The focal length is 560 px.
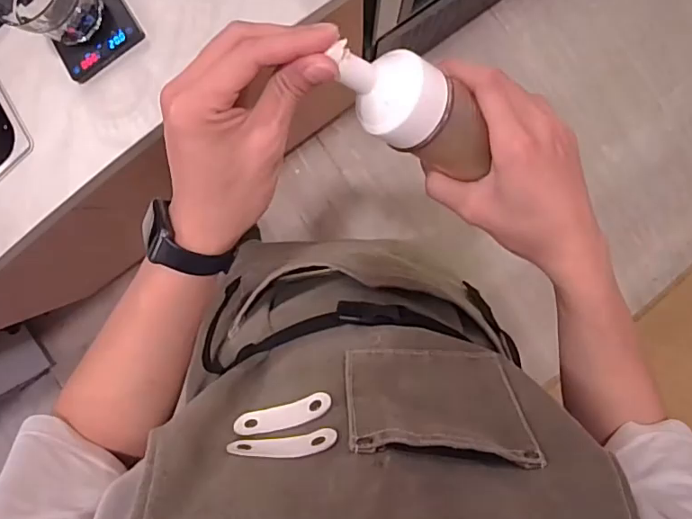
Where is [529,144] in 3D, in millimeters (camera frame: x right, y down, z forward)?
(114, -68, 324)

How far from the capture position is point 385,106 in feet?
0.993

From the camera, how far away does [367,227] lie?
1.490 m

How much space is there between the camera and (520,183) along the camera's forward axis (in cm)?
32.8

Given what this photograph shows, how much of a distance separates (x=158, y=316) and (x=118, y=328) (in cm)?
3.3

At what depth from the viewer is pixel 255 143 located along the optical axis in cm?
28.7

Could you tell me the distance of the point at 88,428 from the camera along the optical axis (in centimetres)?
35.2

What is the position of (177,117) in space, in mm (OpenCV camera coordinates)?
(-86, -73, 268)

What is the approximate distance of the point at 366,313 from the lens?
439 millimetres

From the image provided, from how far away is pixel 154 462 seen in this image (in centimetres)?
27.4

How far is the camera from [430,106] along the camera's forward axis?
30.6 centimetres

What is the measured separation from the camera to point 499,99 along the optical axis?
0.320 meters

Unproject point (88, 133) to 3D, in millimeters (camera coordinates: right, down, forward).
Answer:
(-281, -137, 551)
